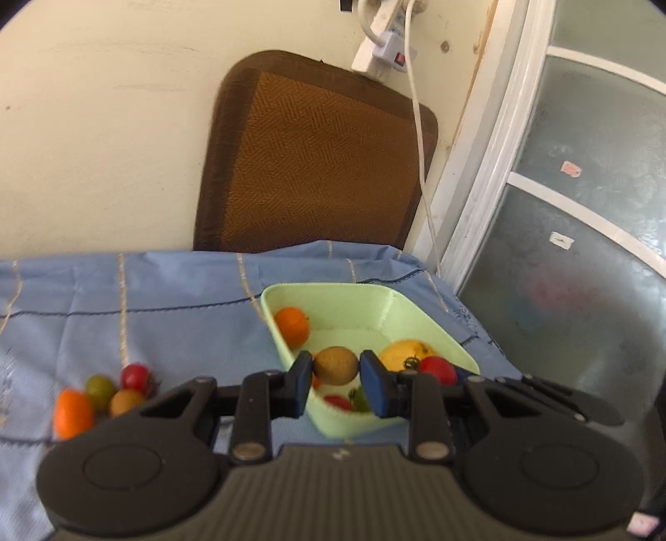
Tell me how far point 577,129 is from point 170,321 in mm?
637

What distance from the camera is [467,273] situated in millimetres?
556

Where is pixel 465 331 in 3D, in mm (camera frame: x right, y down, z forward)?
(187, 66, 433)

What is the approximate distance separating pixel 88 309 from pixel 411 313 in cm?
36.5

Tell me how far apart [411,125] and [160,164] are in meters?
0.368

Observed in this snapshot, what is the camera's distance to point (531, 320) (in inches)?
18.20

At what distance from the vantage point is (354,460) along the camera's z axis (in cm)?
5.6

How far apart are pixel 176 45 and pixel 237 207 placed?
0.736 feet

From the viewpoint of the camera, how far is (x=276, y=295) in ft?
0.976

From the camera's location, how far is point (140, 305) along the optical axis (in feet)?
0.959

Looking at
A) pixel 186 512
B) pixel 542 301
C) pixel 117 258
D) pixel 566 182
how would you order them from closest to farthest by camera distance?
pixel 186 512 < pixel 117 258 < pixel 566 182 < pixel 542 301

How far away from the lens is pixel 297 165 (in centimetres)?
38.4

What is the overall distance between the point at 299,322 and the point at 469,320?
12.71 inches

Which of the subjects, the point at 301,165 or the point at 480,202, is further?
the point at 480,202

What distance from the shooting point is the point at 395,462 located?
55mm

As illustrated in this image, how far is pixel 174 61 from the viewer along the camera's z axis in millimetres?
240

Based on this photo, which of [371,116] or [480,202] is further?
[480,202]

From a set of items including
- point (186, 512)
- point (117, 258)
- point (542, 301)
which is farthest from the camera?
point (542, 301)

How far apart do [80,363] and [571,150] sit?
0.685 meters

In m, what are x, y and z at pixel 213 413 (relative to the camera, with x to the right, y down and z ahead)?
(-0.039, 0.038, 0.083)

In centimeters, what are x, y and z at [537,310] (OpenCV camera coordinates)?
(33.6, 4.0, 45.3)

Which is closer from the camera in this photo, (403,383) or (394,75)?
(403,383)

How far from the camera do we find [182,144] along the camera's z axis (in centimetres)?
30.4
